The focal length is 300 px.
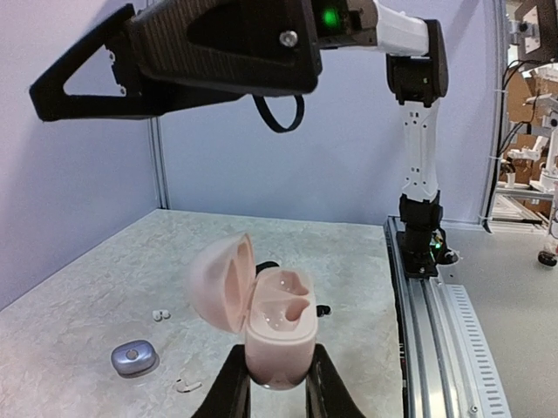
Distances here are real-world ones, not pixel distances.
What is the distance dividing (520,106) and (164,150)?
3.544m

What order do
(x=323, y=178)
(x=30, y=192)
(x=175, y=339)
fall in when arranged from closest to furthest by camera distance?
(x=175, y=339)
(x=30, y=192)
(x=323, y=178)

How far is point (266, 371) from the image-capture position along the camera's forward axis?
0.078 metres

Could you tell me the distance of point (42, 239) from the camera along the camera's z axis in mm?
523

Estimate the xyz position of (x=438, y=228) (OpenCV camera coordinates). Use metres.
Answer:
(0.335, 0.049, 0.553)

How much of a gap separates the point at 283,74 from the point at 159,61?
5.2 centimetres

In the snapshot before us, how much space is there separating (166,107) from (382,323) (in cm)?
41.7

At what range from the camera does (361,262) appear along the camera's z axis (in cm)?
58.7

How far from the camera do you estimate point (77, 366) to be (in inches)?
12.30

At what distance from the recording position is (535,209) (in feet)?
3.004

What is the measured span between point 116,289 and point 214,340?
248mm

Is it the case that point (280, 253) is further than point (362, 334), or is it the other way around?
point (280, 253)

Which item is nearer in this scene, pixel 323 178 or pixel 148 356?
pixel 148 356

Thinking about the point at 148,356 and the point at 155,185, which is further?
the point at 155,185

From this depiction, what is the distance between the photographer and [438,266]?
0.546 m

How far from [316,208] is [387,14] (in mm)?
624

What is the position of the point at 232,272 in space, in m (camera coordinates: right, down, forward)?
(-0.014, 0.021, 0.089)

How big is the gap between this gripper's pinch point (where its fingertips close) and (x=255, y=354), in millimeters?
19

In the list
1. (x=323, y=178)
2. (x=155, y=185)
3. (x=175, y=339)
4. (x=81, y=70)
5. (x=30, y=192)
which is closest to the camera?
(x=175, y=339)

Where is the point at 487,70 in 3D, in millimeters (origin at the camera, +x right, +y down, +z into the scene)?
(557, -356, 591)

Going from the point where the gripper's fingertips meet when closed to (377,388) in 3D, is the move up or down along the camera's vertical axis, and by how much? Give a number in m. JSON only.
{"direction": "down", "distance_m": 0.170}

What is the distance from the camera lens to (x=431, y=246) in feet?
1.886

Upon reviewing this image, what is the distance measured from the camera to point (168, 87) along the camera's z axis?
0.144m

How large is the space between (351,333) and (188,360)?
0.234 metres

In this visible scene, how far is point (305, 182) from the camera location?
2.757ft

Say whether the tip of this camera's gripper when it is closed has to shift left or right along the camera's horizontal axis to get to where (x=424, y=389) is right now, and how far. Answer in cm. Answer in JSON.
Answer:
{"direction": "right", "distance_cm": 18.2}

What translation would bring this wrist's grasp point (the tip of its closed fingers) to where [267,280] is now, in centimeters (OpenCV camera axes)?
(-0.3, -2.8, 0.3)
